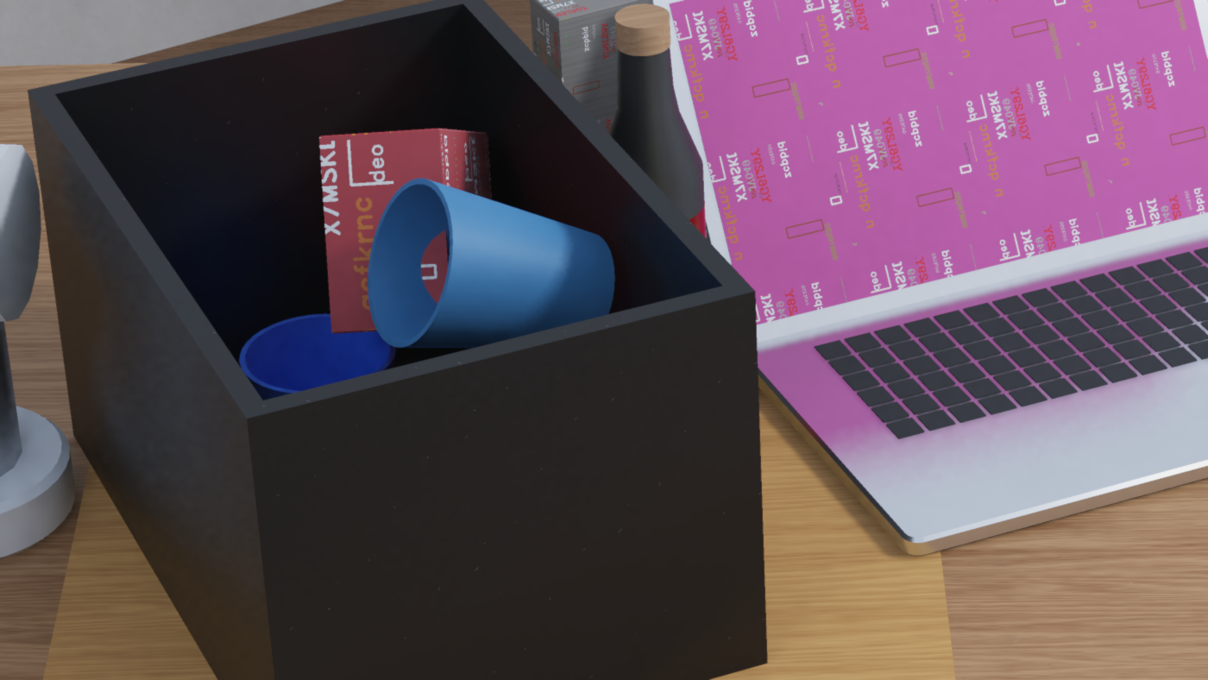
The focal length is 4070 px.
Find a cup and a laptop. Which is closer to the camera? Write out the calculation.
Cup: pixel (486, 271), depth: about 204.2 cm
Laptop: pixel (965, 242), depth: about 238.4 cm
Comparison: 204.2 < 238.4
Answer: cup
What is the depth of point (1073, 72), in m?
2.410
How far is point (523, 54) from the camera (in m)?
2.210
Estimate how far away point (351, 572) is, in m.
1.959
